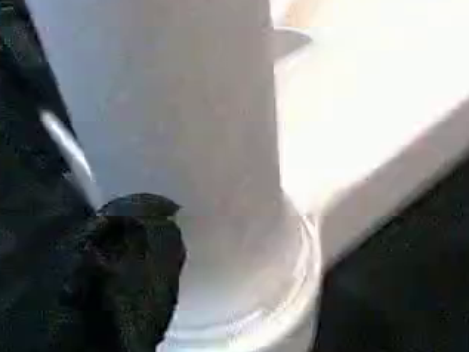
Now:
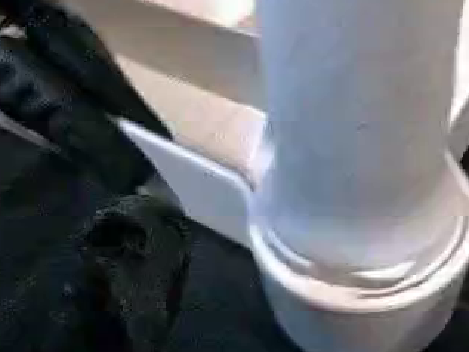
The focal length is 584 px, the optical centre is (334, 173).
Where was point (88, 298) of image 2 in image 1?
on the gripper
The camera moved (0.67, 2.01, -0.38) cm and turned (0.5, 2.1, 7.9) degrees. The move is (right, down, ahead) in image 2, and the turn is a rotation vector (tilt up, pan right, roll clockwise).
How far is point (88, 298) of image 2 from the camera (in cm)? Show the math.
Same point in image 1: it moves with the camera, so can't triangulate
Depth by eye ≈ 7.0 cm
